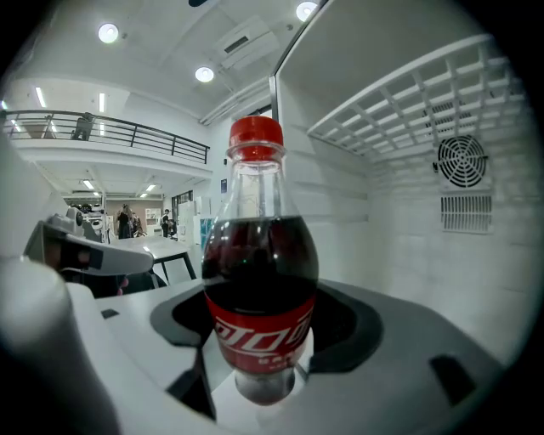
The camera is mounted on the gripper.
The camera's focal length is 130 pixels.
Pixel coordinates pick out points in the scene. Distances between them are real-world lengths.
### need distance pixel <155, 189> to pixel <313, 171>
6.00 meters

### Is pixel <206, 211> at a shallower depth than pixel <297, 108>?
No

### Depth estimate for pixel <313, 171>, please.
0.16 meters

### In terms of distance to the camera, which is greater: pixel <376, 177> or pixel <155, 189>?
Pixel <155, 189>

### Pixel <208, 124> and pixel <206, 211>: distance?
3.45 meters

